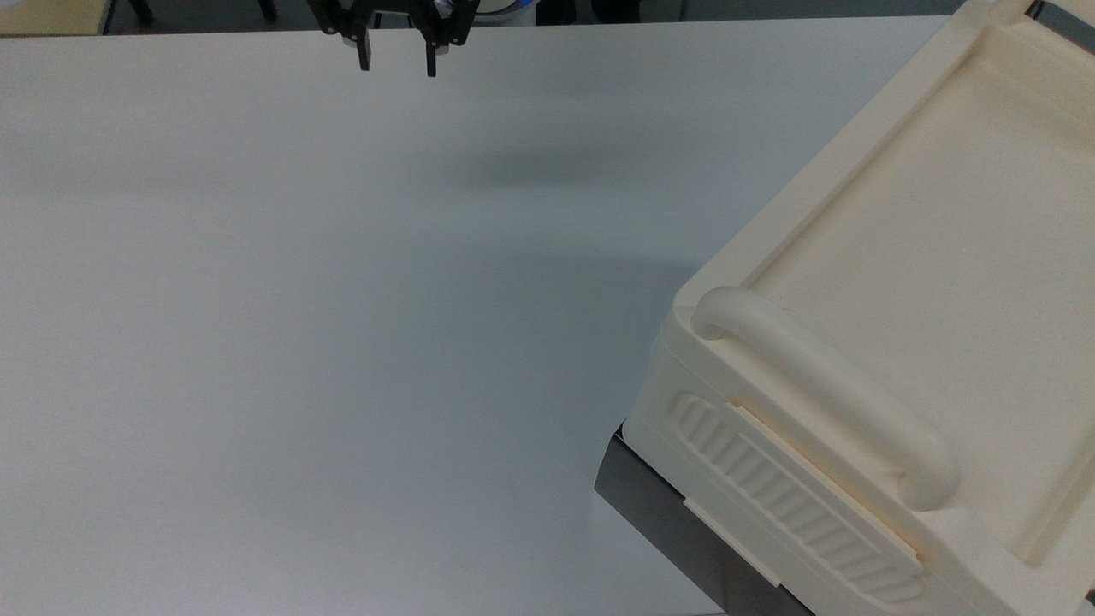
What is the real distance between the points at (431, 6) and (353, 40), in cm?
7.3
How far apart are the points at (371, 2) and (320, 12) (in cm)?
4.9
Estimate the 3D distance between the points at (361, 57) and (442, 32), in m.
0.078
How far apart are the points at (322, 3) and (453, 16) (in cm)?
10.5
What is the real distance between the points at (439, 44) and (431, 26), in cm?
2.6
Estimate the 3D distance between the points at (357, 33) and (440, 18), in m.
0.070
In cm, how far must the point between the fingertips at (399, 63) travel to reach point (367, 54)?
3.1
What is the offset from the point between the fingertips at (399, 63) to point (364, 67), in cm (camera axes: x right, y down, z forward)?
-2.9, 0.7, -1.1
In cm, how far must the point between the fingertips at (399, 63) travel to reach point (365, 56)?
3.2
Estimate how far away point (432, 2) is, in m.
0.622
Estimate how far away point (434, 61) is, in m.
0.658
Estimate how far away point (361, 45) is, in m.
0.642
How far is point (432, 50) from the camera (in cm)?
64.6
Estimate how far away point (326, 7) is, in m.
0.602
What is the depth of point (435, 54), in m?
0.656
